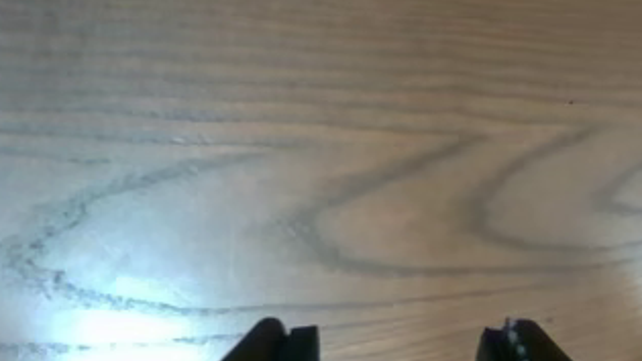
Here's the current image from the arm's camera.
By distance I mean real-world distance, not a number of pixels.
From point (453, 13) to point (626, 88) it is 13.0 centimeters.
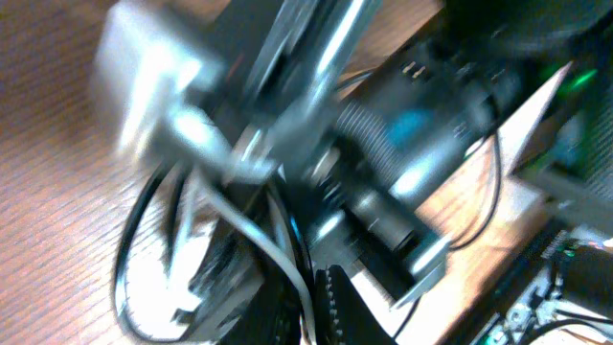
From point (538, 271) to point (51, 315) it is 40.6 centimeters.
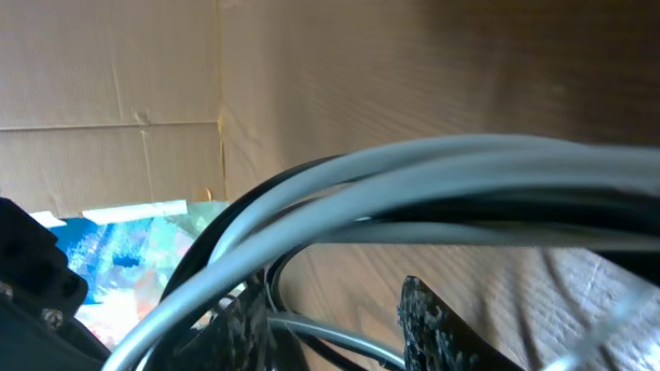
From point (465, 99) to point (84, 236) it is 98.1 centimeters.
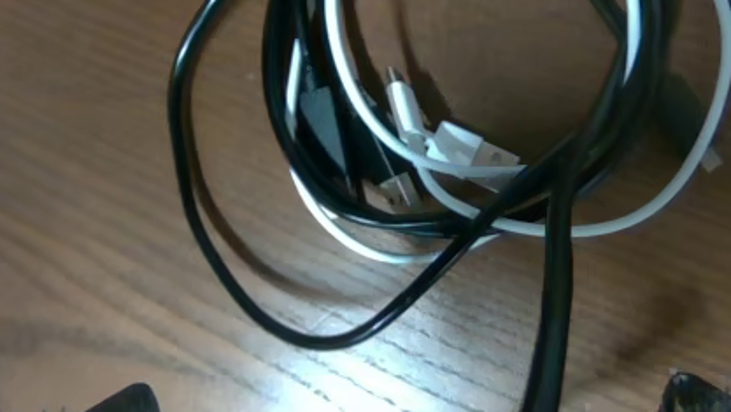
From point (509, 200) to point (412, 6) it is 6.9 centimeters.
